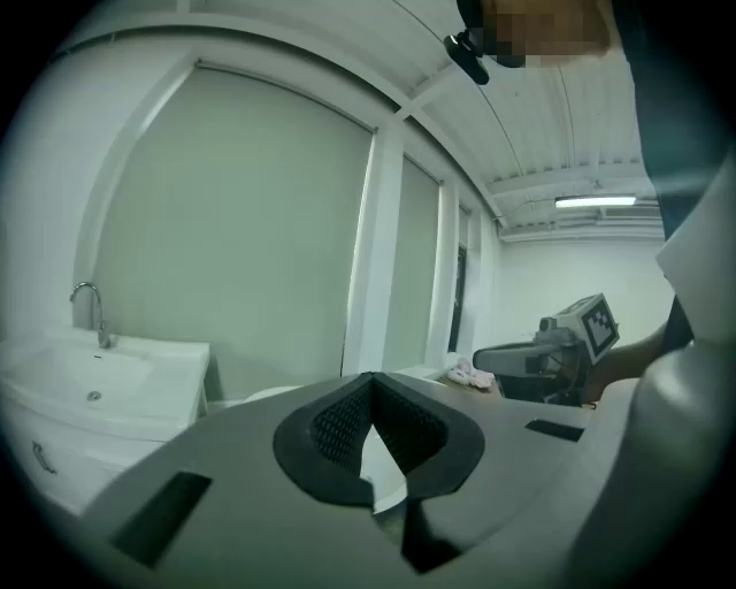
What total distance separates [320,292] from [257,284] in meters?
0.388

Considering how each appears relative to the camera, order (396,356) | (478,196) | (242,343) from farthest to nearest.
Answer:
(478,196) > (396,356) > (242,343)

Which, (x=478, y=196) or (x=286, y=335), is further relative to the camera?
(x=478, y=196)

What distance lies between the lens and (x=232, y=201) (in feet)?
2.463

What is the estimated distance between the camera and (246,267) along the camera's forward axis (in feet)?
2.717

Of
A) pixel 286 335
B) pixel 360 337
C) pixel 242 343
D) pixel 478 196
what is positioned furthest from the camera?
pixel 478 196

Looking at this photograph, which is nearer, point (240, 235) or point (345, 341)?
point (240, 235)

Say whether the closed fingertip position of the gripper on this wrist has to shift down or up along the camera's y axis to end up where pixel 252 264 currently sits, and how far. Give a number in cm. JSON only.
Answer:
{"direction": "up", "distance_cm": 18.8}

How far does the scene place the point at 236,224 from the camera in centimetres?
77.6

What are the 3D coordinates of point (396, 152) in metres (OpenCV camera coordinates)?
(0.242, -1.140, 1.229)

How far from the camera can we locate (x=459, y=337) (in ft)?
7.804

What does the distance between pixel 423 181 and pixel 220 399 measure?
2543mm

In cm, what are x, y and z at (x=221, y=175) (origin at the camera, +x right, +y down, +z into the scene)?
(-80.0, -62.3, 68.7)

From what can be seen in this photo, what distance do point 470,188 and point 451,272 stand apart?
1.426m

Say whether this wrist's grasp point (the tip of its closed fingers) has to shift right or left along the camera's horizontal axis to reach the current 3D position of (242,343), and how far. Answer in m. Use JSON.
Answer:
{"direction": "left", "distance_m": 0.693}

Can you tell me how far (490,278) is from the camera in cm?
255.3

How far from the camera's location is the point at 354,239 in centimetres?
124.8

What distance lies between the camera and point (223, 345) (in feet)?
2.463

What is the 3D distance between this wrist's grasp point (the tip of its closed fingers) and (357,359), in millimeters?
1105

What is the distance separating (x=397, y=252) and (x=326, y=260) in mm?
669

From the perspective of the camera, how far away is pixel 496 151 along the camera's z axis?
148.6cm

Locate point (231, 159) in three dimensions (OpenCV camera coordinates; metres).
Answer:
(-0.772, -0.740, 0.704)

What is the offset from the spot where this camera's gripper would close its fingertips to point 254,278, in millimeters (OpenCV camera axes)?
(-621, -107, 747)

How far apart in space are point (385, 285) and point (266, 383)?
39.41 inches

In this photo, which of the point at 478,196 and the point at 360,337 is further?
the point at 478,196

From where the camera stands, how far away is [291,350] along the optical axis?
0.995 m

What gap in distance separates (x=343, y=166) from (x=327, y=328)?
3.919 feet
